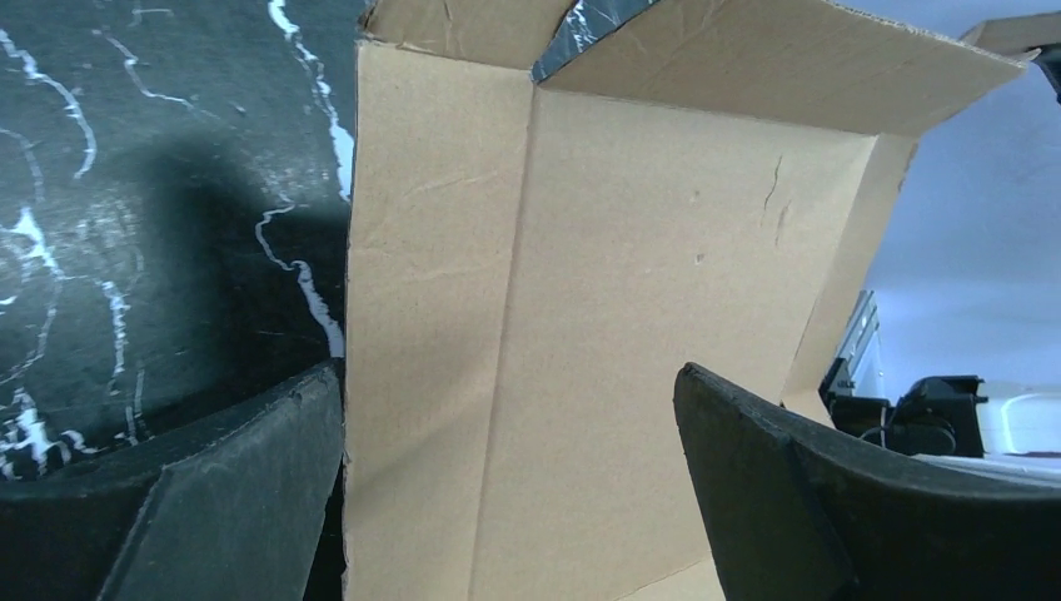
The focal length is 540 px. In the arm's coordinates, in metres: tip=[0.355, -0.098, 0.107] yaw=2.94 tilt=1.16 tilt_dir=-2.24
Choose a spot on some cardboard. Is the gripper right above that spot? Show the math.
Cardboard: at (621, 215)
Going straight down, the gripper lands at: (431, 366)
Offset right in the picture ≈ 0.073 m
Offset up in the picture ≈ 0.059 m
Picture right, in the arm's axes = (cos(yaw), sin(yaw)) = (cos(2.94), sin(2.94)) = (-0.980, 0.200)
Picture up, in the arm's axes = (-sin(yaw), cos(yaw)) = (-0.200, -0.980)
Move = offset right · picture right + offset up · picture up = 0.073 · (-0.980, 0.200) + 0.059 · (-0.200, -0.980) = (-0.083, -0.043) m
Goal = tip + move = (0.355, -0.098) + (-0.083, -0.043) = (0.272, -0.141) m
Distance to move = √((-0.083)² + (-0.043)²) = 0.093 m
Lined up (within 0.02 m)? 0.093 ≥ 0.02, so no
